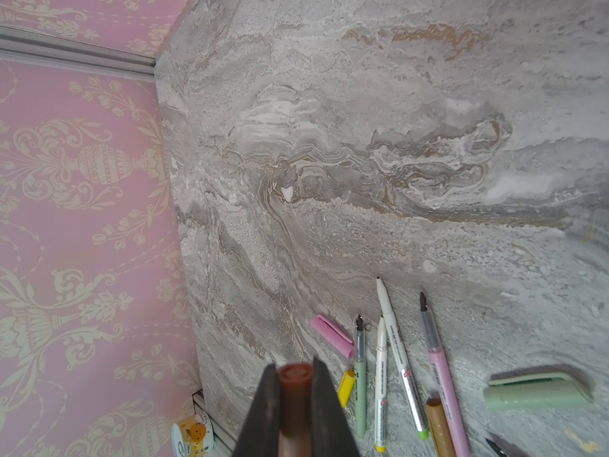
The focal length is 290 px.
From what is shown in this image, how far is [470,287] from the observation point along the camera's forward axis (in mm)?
223

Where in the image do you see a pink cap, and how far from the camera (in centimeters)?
(332, 336), 32.0 centimeters

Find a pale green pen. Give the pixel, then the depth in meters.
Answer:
(360, 388), 0.303 meters

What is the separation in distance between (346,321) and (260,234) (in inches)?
6.41

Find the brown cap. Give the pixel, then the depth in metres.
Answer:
[295,410], 0.088 metres

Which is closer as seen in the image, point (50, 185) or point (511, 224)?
point (511, 224)

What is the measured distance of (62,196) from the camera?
54.8 centimetres

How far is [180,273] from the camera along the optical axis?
69.7 centimetres

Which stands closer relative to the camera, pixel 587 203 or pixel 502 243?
pixel 587 203

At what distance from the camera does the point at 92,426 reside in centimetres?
57.2

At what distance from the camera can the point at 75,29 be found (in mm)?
517

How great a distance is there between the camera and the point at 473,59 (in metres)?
0.197

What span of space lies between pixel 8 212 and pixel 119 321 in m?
0.272

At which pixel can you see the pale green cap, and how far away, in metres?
(537, 392), 0.196 metres

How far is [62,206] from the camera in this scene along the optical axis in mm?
548

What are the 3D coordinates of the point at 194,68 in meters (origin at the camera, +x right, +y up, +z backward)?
(-0.187, 0.254, -0.477)

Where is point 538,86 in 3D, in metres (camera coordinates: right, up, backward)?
(0.139, 0.080, -0.177)

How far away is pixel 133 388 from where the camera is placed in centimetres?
62.2

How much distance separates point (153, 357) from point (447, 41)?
28.96 inches

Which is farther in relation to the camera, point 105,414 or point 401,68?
point 105,414

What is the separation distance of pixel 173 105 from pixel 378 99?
46.0 cm
